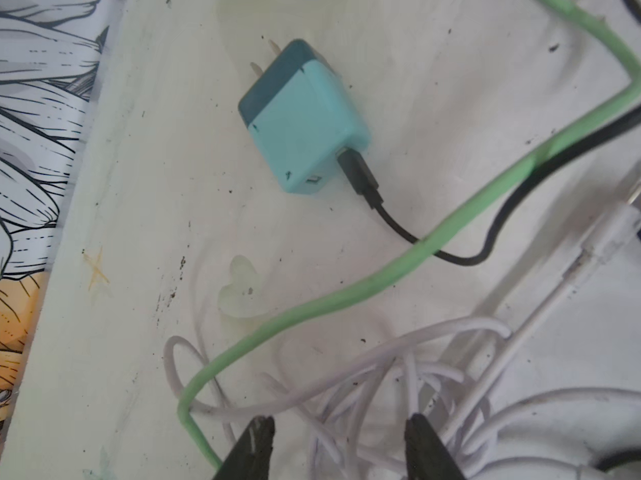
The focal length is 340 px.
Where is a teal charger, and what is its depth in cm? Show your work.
Location: (298, 114)
Edge pixels: (256, 144), (345, 92)
Apparent span = sqrt((345 - 256)^2 + (144 - 92)^2) = 103 px
Real span ≈ 4.2 cm
Depth = focal length * real span / apparent span = 340 * 4.2 / 103 = 13.9 cm
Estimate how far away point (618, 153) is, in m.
0.11
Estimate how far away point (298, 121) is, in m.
0.14
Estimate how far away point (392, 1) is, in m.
0.14
